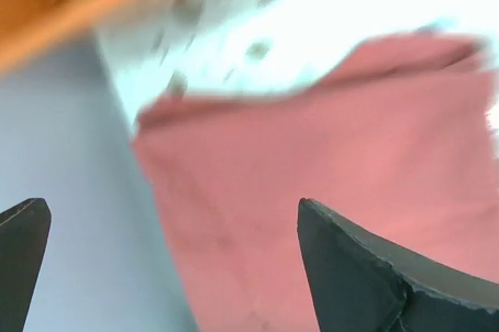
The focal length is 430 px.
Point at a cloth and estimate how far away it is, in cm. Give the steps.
Location: (387, 142)
Opposite edges: (165, 231), (493, 150)
Size in the image = √((493 - 165)² + (231 - 150)²) = 338 px
True size ≈ 28.0 cm
Distance = focal length × true size / size in the image = 430 × 28.0 / 338 = 35.6 cm
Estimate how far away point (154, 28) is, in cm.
37.5
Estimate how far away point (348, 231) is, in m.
0.107
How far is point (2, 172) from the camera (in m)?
0.334
